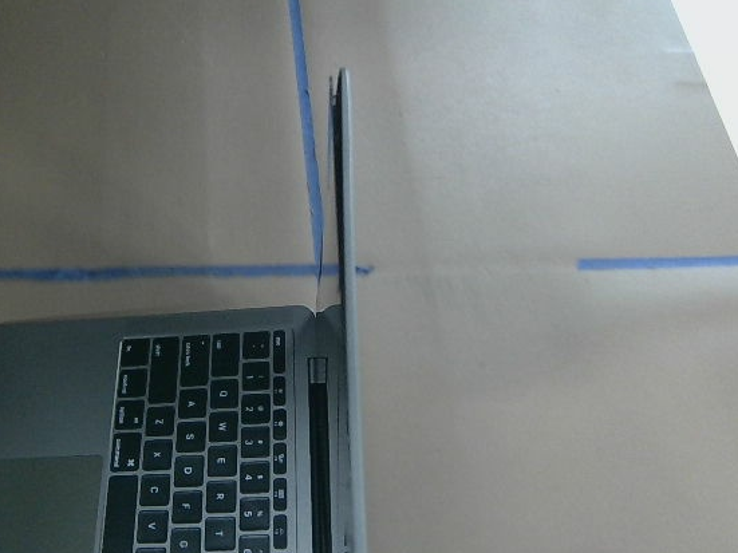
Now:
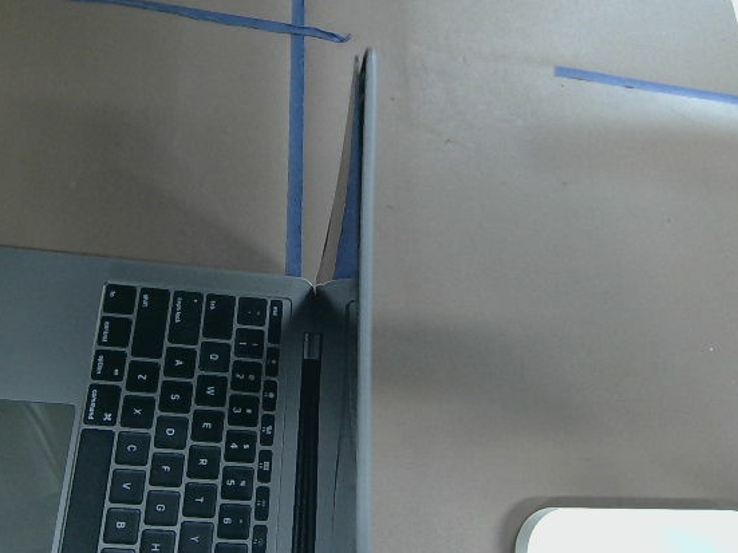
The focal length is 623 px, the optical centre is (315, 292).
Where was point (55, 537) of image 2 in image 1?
out of view
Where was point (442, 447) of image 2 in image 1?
out of view
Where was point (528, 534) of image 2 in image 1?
out of view
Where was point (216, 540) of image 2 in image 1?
out of view
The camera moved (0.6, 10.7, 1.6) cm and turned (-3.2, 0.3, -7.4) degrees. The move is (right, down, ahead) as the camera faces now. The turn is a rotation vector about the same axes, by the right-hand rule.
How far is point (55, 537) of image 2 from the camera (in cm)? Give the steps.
Match in image 1: out of view, so can't triangulate
Depth ≈ 31.1 cm
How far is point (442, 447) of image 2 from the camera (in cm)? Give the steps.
Match in image 1: out of view, so can't triangulate
Depth ≈ 37.7 cm
